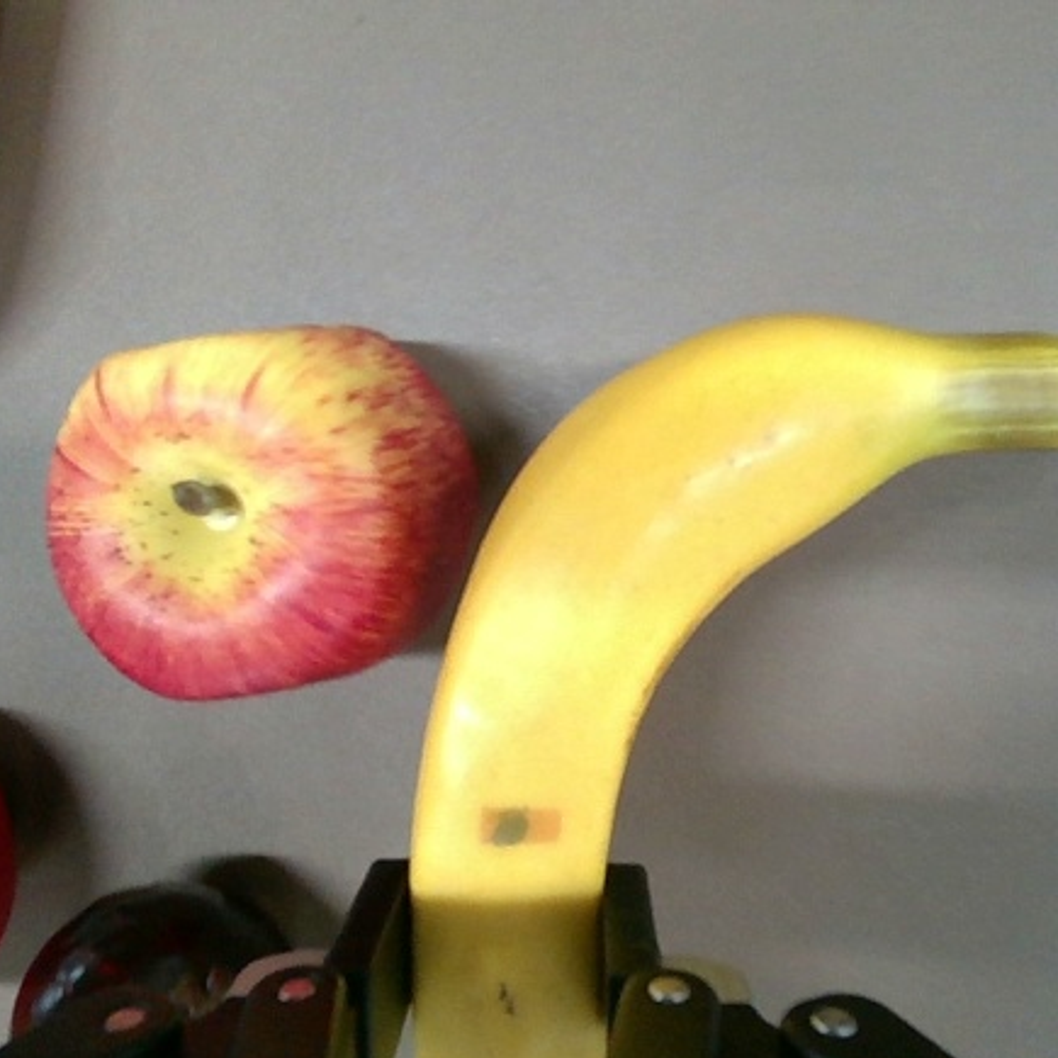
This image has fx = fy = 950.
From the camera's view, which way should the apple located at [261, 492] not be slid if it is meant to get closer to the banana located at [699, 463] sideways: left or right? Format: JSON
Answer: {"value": "left"}
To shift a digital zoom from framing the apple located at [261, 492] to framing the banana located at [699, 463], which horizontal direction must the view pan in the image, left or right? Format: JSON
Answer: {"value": "right"}
